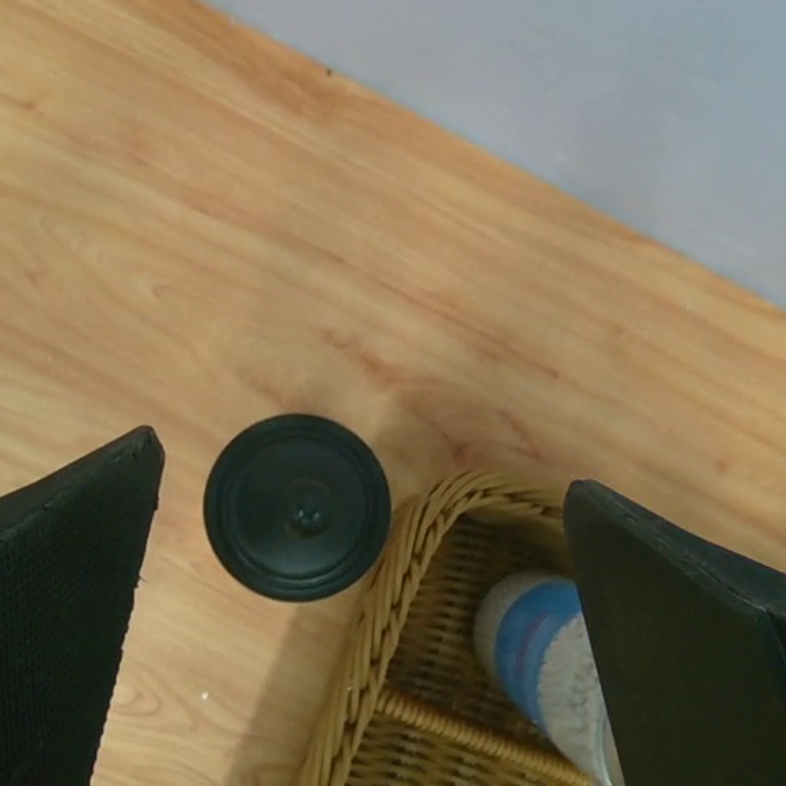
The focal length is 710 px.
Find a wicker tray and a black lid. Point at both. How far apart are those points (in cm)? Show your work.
Wicker tray: pixel (420, 724), depth ≈ 27.1 cm
Black lid: pixel (295, 487), depth ≈ 22.8 cm
Difference across the image ≈ 10.6 cm
Depth difference = 27.1 - 22.8 = 4.3 cm
Straight-line distance = √(difference across the image² + depth difference²) = √(10.6² + 4.3²) = 11.4 cm
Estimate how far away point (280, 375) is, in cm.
34.6
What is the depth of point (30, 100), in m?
0.347
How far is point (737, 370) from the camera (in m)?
0.382
